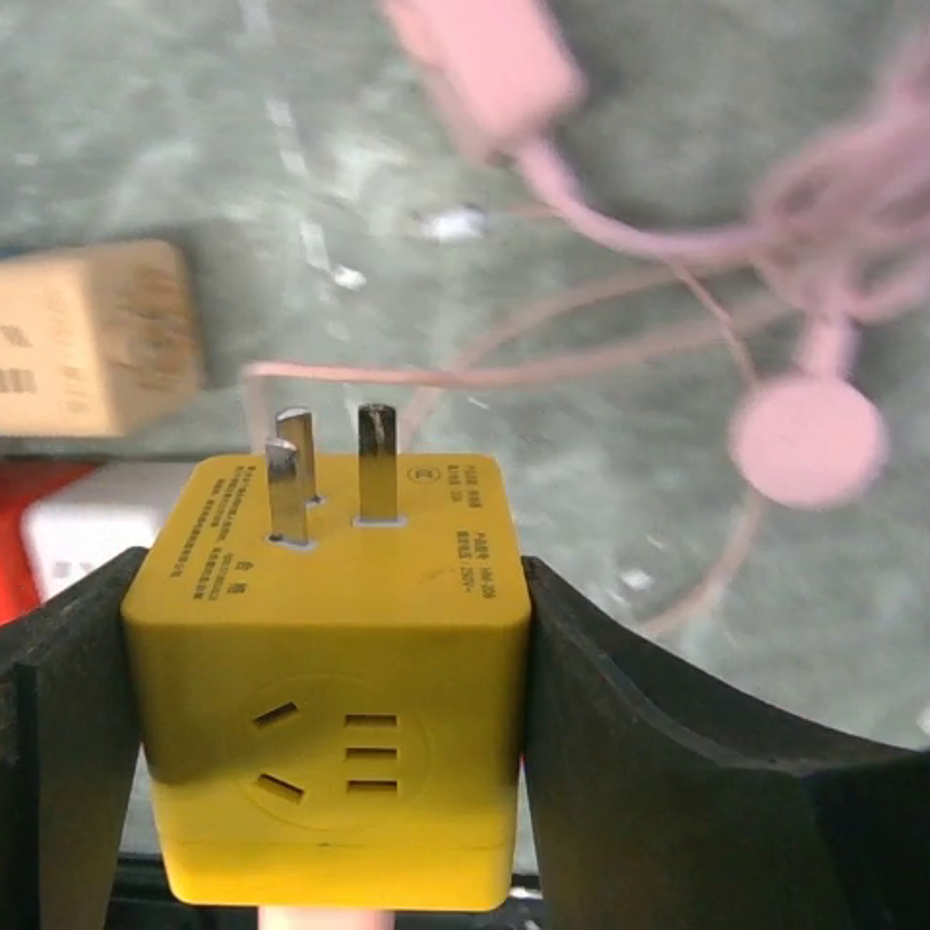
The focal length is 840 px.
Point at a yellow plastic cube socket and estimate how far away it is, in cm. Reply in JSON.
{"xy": [330, 653], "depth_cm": 11.9}
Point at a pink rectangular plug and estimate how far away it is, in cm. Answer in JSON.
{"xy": [485, 47], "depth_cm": 20.5}
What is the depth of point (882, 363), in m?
0.24
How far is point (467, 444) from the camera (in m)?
0.29
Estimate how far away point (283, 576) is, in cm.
12.7
